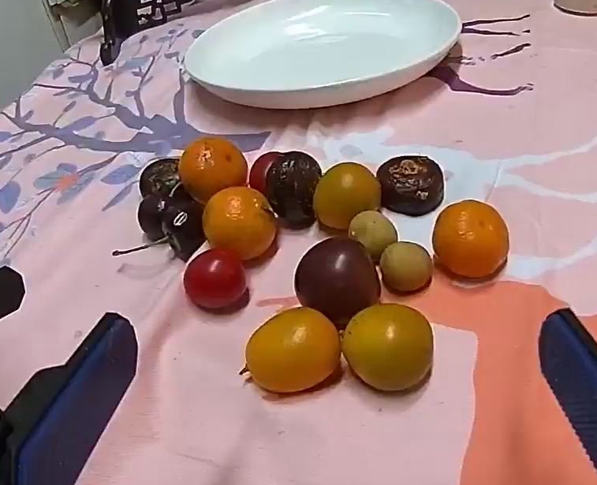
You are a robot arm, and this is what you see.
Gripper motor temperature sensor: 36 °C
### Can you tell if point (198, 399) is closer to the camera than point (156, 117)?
Yes.

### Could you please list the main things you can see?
I can see a group of colourful fruits, a white oval dish, a patterned tablecloth and the gripper's fingers.

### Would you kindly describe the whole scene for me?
A cluster of small, round produce in orange, yellow, red, green and dark purple rests on a pink tablecloth with a branch and leaf pattern. An empty white dish sits behind it. Dark blue and black gripper fingers reach in from the left and right edges.

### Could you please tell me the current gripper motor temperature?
It is 36 °C.

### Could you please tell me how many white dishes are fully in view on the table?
Just one.

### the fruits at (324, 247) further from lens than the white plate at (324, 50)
No.

